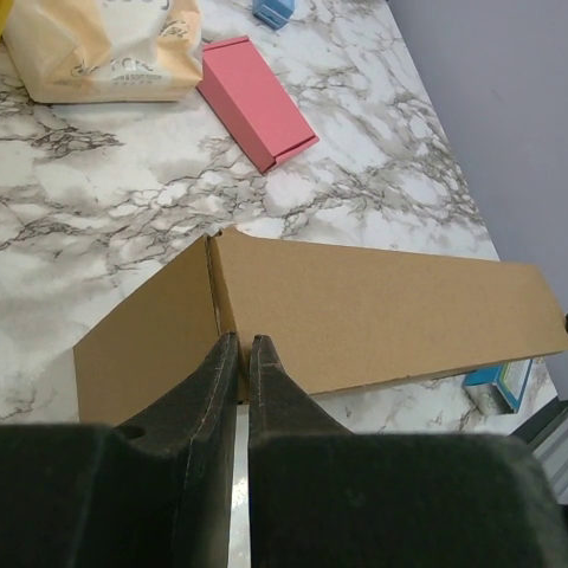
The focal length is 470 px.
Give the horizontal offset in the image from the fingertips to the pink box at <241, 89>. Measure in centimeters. 1.5 centimeters to the left
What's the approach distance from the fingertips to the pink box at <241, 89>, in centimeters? around 34.8 centimeters
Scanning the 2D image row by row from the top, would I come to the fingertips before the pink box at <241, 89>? no
